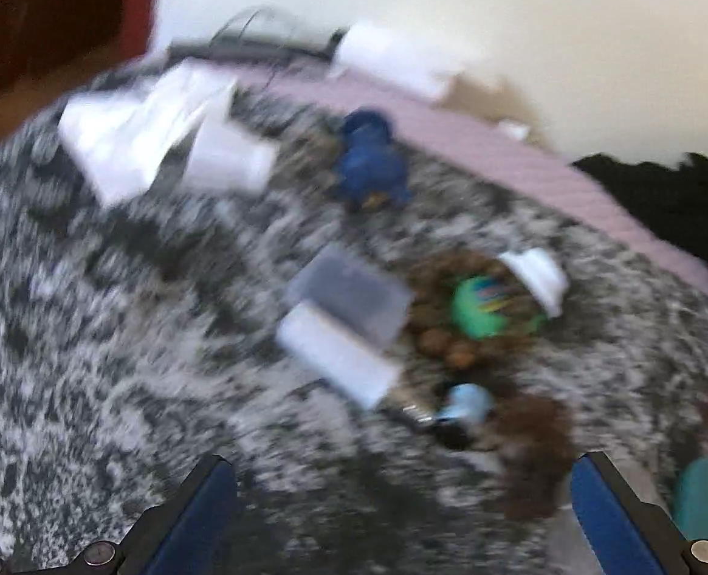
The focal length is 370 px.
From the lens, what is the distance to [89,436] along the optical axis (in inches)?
6.96

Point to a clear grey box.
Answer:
[348,291]

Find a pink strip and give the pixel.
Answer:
(503, 161)

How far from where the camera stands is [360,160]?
0.329 metres

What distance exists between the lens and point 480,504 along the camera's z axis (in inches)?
8.15

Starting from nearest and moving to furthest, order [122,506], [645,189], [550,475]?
1. [122,506]
2. [550,475]
3. [645,189]

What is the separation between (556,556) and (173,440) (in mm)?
240

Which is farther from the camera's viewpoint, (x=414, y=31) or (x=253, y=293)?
(x=414, y=31)

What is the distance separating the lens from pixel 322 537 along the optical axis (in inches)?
7.00

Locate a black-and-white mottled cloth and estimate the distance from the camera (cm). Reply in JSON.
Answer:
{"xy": [72, 313], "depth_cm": 21.9}

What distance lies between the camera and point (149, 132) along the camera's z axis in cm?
29.1

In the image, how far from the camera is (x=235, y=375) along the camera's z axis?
0.225 m

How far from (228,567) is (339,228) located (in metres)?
0.255

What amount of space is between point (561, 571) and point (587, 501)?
0.571 ft

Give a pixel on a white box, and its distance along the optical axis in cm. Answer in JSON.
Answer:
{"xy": [336, 355], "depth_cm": 23.1}

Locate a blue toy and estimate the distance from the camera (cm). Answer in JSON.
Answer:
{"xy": [370, 161], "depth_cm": 33.0}

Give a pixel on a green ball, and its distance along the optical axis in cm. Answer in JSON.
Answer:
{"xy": [488, 307], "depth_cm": 27.4}

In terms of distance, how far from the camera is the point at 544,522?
0.672 ft

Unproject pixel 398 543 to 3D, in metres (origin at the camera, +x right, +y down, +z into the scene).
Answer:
(0.021, 0.135, 0.183)

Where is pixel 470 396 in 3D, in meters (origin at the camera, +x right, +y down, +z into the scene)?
(0.069, 0.065, 0.231)

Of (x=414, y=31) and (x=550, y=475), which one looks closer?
(x=550, y=475)

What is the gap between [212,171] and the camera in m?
0.294

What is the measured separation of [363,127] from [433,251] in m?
0.136
